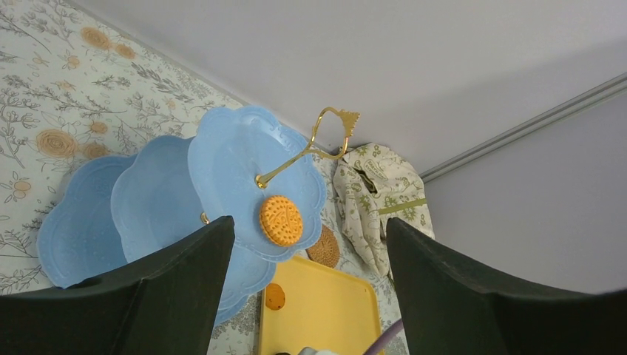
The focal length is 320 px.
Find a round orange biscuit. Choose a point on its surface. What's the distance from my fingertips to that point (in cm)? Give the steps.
Where the fingertips would meet: pixel (310, 221), depth ≈ 14.9 cm
Round orange biscuit: pixel (279, 214), depth ≈ 29.3 cm
Forward = object depth - fingertip depth = 29.3 - 14.9 = 14.4 cm
Right of the fingertips ≈ -3.0 cm
Down from the fingertips ≈ 1.2 cm
Straight-line distance = √(forward² + right² + down²) = √(14.4² + (-3.0)² + 1.2²) = 14.8 cm
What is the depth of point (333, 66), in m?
0.652
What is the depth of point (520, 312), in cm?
5.2
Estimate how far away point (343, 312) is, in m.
0.612
